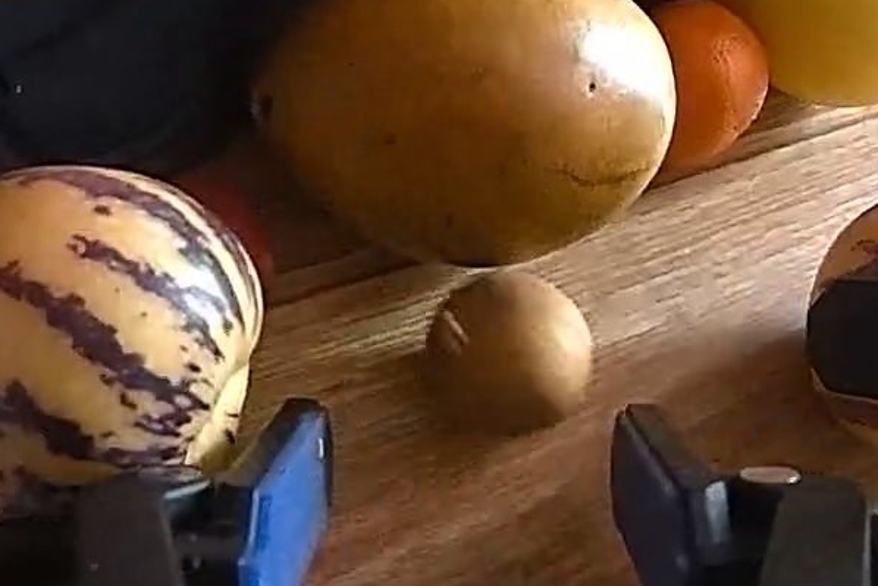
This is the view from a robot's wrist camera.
how wide the small brown fruit at [505, 356] is?
Answer: The small brown fruit at [505, 356] is roughly 2.7 centimetres across.
Tell me: the striped melon at [74, 323] or the small brown fruit at [505, 356], which is nearer the camera?
Answer: Between the striped melon at [74, 323] and the small brown fruit at [505, 356], the lens is nearest to the striped melon.
If I drew a straight line from the brownish mango at [473, 97] to the small brown fruit at [505, 356], how long would it be?
Answer: The direct distance between the brownish mango at [473, 97] and the small brown fruit at [505, 356] works out to 4.2 centimetres.
i need the depth for the brownish mango at [473, 97]
Answer: From where the picture was taken, the brownish mango at [473, 97] is about 16.3 centimetres away.
